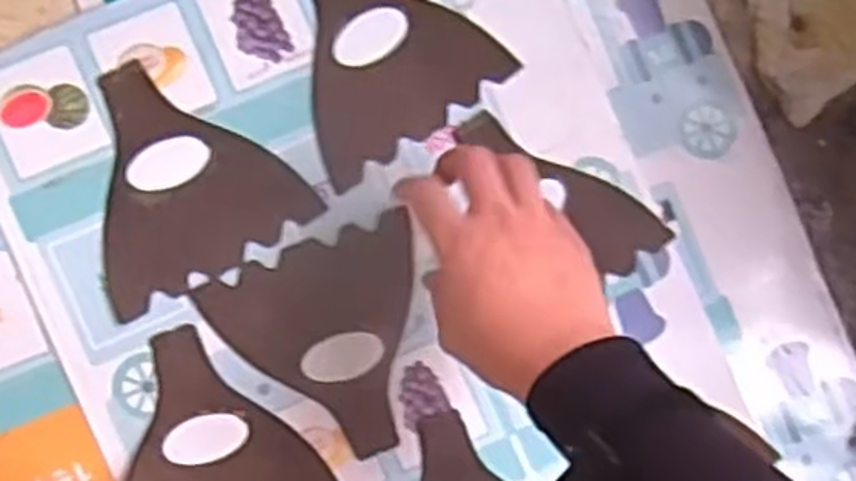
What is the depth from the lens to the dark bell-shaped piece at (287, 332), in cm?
63.2
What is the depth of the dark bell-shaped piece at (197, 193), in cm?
61.9
